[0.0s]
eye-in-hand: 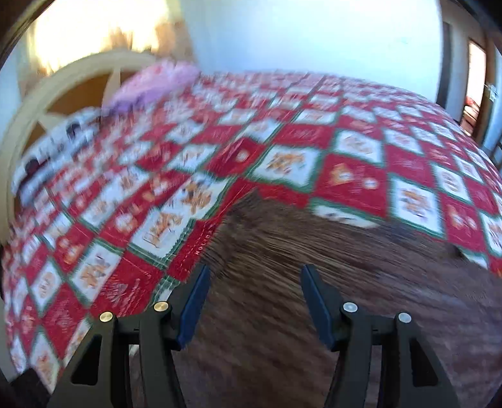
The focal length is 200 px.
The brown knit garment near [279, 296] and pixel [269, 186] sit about 0.138 m from each other.
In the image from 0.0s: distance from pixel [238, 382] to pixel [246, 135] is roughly 0.359 m
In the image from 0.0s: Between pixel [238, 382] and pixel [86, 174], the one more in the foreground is pixel [238, 382].
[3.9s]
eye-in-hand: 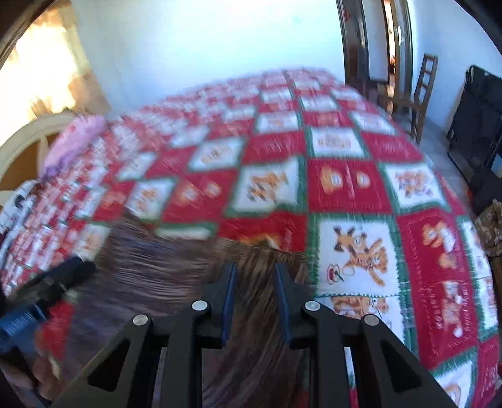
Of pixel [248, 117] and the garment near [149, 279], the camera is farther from pixel [248, 117].
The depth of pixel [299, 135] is 0.297 m.
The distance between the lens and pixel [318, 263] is 0.147 m.
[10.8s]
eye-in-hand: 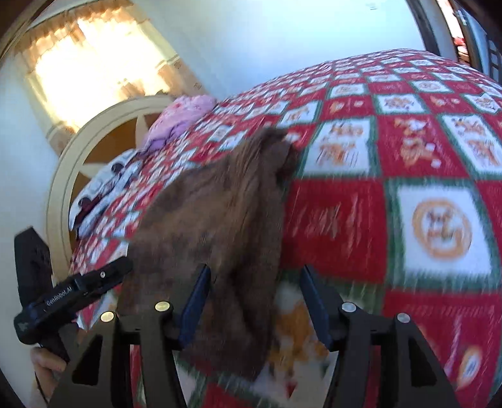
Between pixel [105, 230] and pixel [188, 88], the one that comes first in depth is pixel [105, 230].
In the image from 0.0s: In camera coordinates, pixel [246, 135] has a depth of 0.352 m.
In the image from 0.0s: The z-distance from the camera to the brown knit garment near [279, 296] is 0.136 m.
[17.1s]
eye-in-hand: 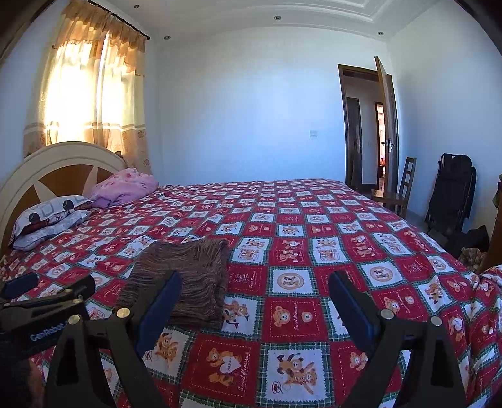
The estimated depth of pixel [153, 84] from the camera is 2.034 m.
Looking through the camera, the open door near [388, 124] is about 1.674 m away.
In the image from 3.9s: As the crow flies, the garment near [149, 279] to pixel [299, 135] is 0.283 m.
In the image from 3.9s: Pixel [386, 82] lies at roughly 2.459 m from the camera.
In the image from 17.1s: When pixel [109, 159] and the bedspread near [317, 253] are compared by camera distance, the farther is pixel [109, 159].
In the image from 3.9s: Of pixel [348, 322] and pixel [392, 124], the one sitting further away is pixel [392, 124].
